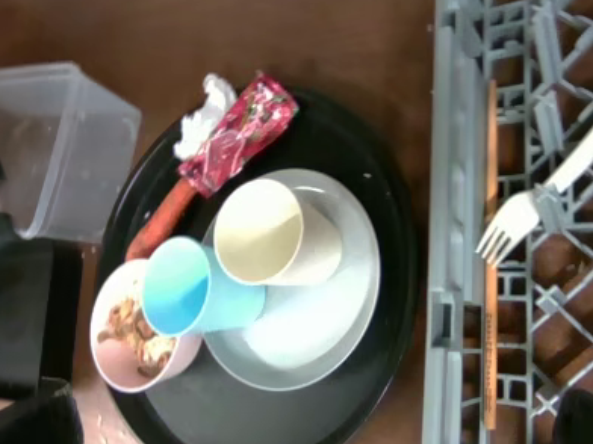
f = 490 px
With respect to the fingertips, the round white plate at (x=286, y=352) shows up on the left side of the frame.
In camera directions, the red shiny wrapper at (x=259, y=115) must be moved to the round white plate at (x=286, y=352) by 2.8 centimeters right, 21.2 centimeters down and 4.4 centimeters back.
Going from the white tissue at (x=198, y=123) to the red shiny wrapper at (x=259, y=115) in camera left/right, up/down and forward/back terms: 6.3 centimeters right, 0.1 centimeters up and 2.5 centimeters back.
